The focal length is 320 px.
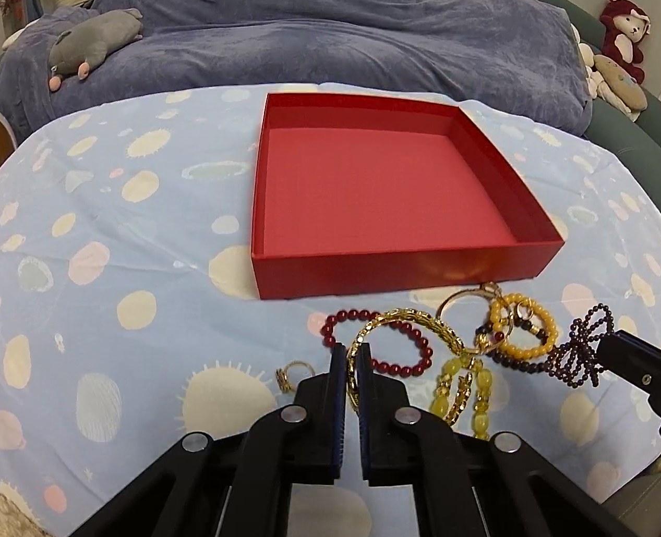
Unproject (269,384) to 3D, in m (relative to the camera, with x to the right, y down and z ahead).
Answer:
(-0.038, 0.071, 0.186)

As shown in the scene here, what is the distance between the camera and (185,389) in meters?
0.177

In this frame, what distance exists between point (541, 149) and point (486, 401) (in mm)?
441

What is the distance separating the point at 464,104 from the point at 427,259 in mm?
422

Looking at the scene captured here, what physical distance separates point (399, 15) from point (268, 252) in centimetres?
121.9

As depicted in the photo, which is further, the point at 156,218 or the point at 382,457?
the point at 156,218

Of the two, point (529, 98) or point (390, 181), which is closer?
point (390, 181)

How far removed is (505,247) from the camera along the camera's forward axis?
0.668ft

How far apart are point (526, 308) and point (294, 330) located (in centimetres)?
19.0

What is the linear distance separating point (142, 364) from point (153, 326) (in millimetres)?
29

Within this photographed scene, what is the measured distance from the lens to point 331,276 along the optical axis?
0.668 ft

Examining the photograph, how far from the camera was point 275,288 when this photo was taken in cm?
20.7

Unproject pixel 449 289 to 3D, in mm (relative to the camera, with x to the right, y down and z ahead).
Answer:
(93, 16, 238)

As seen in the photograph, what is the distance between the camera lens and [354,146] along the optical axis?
346mm

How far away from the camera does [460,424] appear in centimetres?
17.5

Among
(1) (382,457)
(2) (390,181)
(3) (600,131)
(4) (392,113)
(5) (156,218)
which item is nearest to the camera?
(1) (382,457)

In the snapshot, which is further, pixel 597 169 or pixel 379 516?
pixel 597 169

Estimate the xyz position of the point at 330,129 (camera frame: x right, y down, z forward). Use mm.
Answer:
(-2, -168, 362)

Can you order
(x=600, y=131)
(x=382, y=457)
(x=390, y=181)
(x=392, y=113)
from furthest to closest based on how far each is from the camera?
(x=600, y=131) > (x=392, y=113) > (x=390, y=181) > (x=382, y=457)

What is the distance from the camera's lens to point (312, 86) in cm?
44.9

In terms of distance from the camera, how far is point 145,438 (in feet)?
0.502

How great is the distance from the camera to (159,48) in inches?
29.07

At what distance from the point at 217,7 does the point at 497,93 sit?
110.7cm
